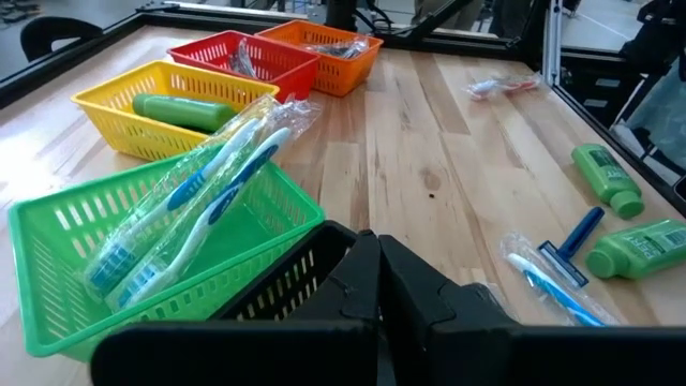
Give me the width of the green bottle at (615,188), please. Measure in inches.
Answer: 1.5 in
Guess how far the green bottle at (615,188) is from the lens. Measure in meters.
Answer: 0.342 m
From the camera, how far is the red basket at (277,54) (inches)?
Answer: 18.8 in
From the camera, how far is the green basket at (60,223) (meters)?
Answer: 0.222 m
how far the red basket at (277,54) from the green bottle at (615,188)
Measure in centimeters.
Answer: 43.2 cm
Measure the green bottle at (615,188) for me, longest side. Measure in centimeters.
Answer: 9.6 cm
